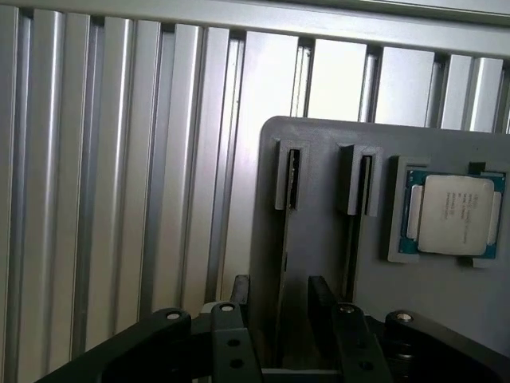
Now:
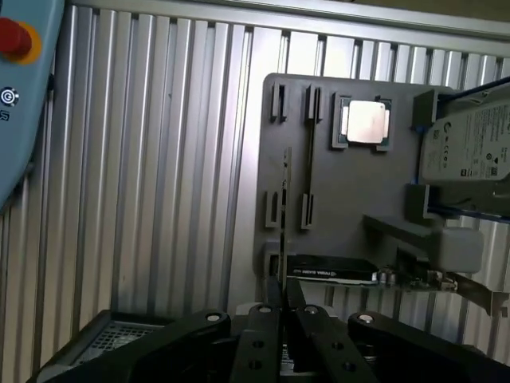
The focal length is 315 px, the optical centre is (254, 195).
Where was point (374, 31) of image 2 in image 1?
[472, 37]
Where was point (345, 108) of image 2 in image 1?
[416, 187]
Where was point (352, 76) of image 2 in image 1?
[425, 122]
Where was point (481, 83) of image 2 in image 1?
out of view
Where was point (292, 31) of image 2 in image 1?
[317, 38]
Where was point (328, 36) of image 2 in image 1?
[386, 46]
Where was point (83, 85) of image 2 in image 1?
out of view
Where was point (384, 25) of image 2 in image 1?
[490, 26]
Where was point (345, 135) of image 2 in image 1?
[414, 239]
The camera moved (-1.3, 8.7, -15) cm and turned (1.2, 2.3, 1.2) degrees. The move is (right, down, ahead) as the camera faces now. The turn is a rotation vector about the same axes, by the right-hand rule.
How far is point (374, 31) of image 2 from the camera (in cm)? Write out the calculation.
In image 1: (472, 37)
Lens distortion: small
With the camera's turn undone = (472, 37) rotated by (-1.2, -2.3, -1.2) degrees = (449, 45)
Disparity in x = 449 - 374 = 75 px
Pixels from centre = 449 - 254 = 195 px
Depth = (focal length · move right - pixels from centre · move ahead) / disparity = (315 · (-1.3) - 195 · (-15)) / 75 = (-409.5 - (-2925)) / 75 = 2515.5 / 75 = 33.5 cm
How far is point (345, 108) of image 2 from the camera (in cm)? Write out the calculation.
In image 1: (416, 187)
Lens distortion: small
With the camera's turn undone = (416, 187) rotated by (-1.2, -2.3, -1.2) degrees = (400, 190)
Disparity in y = 190 - 108 = 82 px
Pixels from centre = 190 - 195 = -5 px
Depth = (focal length · move down - pixels from centre · move ahead) / disparity = (315 · 8.7 - (-5) · (-15)) / 82 = (2740.5 - 75) / 82 = 2665.5 / 82 = 32.5 cm
